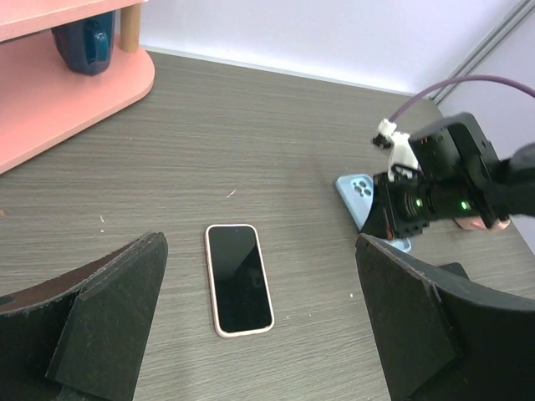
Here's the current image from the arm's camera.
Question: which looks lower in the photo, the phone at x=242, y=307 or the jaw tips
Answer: the phone at x=242, y=307

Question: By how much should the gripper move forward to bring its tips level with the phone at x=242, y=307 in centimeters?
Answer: 8.1 cm

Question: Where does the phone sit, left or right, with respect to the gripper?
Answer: left

